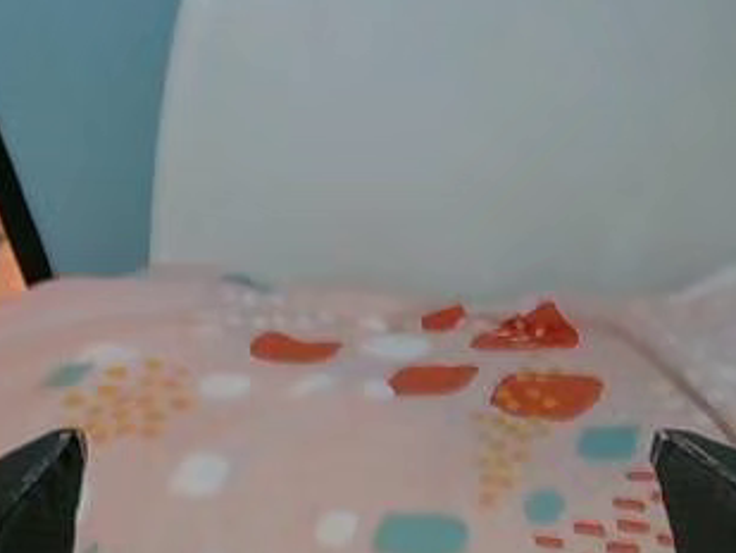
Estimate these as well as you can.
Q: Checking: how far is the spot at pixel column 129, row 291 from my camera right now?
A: 46.4 centimeters from the camera.
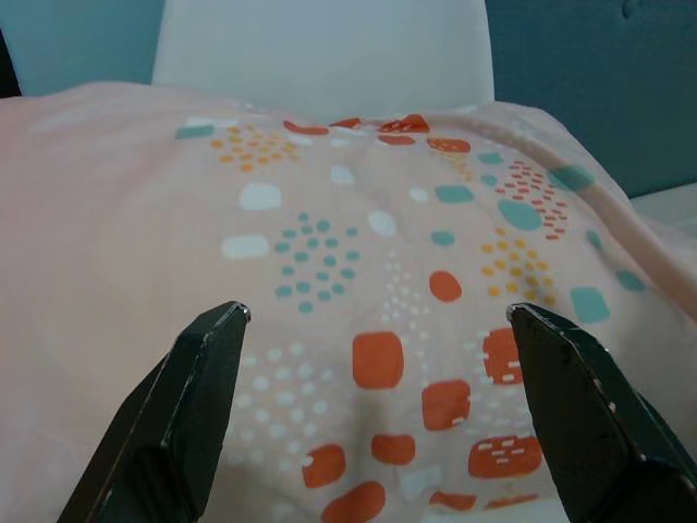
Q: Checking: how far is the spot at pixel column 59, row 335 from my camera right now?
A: 21.2 centimeters from the camera.
